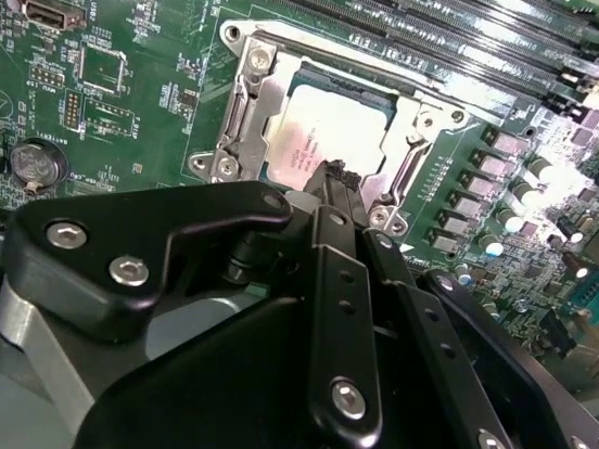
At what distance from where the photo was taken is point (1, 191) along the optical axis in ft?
0.642

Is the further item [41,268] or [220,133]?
[220,133]

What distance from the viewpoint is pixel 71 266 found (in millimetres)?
69

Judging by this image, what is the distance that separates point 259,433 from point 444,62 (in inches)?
5.77

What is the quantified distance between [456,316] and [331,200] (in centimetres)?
5.2

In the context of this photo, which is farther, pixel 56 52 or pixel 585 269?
pixel 585 269

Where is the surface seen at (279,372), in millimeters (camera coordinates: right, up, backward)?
(-3, -25, -74)

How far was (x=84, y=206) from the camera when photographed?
8.1cm

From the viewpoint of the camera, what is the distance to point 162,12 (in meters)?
0.155

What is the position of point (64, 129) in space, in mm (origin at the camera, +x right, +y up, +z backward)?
(-99, 40, -179)

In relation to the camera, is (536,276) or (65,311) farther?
(536,276)

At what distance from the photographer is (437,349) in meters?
0.085

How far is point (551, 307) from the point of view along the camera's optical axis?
0.225 m

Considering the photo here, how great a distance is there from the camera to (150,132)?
0.179 m

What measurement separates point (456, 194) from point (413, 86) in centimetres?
5.3

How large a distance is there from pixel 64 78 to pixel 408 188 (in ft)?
0.484

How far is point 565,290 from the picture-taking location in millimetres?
218

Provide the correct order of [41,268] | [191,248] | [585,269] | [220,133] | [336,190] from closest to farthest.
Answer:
[41,268] → [191,248] → [336,190] → [220,133] → [585,269]

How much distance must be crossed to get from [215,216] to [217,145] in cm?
8.5

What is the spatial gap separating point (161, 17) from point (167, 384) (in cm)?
14.0

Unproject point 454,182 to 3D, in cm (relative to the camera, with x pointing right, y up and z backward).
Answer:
(6.8, 1.8, -18.8)

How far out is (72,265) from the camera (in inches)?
2.72

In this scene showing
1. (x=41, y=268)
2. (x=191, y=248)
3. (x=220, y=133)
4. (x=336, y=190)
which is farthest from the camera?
(x=220, y=133)
